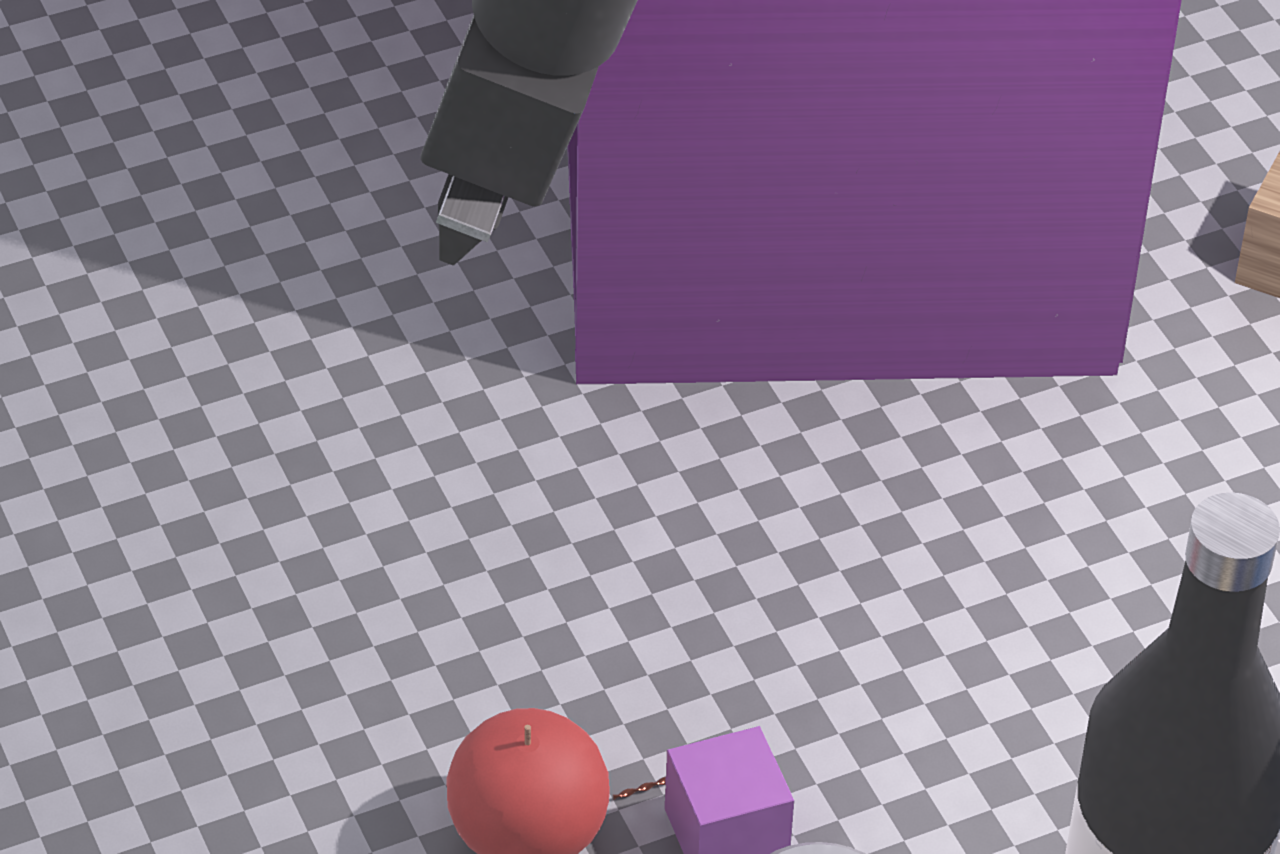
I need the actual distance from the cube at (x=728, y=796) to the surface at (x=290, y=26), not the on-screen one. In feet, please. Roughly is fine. 2 ft
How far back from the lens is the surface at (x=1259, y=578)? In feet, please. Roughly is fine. 4 ft
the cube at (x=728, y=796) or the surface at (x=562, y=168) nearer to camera the cube at (x=728, y=796)
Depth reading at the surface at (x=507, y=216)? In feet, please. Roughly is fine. 6 ft
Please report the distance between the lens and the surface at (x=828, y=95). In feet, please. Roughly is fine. 5 ft
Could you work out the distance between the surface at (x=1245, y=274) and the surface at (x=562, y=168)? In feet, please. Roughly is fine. 1 ft
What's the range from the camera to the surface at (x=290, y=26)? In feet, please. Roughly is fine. 6 ft
